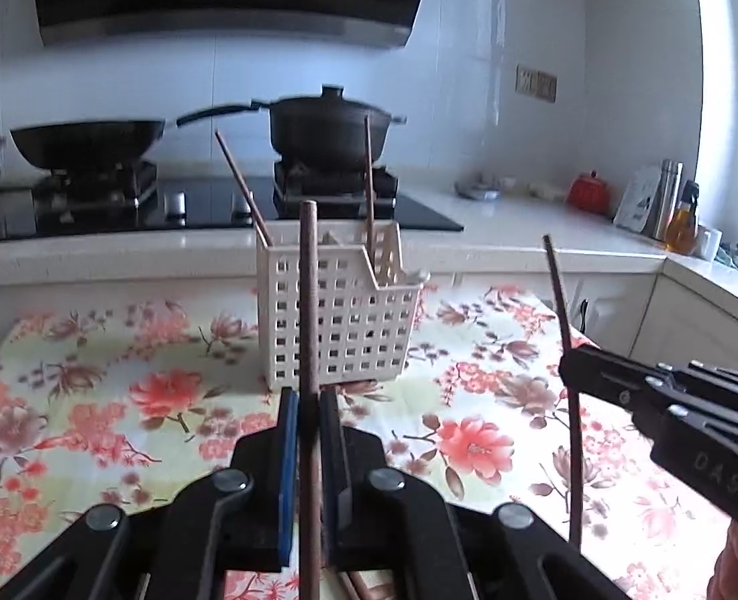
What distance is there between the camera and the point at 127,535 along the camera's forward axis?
0.192 ft

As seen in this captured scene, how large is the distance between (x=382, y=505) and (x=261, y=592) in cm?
19.1

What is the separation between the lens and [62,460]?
0.824 ft

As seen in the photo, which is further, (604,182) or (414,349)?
(604,182)

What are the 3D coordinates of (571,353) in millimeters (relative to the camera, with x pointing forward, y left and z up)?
(174, -94, -24)

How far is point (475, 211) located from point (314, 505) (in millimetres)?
798

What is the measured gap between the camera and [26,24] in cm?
60.8

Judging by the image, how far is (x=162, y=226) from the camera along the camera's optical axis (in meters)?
0.515

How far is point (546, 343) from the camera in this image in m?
0.547

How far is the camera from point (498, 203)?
0.994 metres

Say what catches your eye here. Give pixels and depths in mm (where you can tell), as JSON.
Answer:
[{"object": "lidded black pot", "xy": [328, 125], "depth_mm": 658}, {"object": "black wok", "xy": [86, 142], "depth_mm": 511}, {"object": "brown wooden chopstick", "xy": [309, 293]}, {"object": "white perforated utensil basket", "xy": [345, 314], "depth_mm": 373}, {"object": "floral cloth", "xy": [96, 414], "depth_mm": 310}]

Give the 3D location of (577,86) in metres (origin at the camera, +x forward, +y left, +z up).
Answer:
(1.185, -0.759, 0.732)

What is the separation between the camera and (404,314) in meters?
0.402

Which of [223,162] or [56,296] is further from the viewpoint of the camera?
[223,162]

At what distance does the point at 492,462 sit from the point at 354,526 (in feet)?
0.969

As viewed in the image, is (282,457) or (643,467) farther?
(643,467)

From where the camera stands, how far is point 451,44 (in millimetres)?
1018

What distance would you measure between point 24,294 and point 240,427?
0.378 metres
